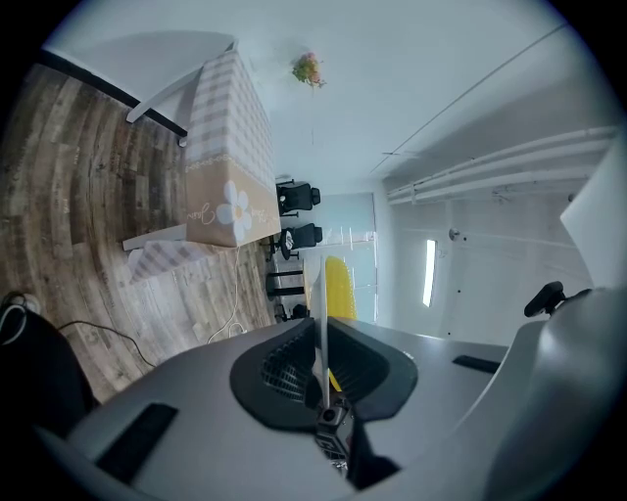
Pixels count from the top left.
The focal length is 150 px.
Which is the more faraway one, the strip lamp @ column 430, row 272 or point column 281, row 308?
point column 281, row 308
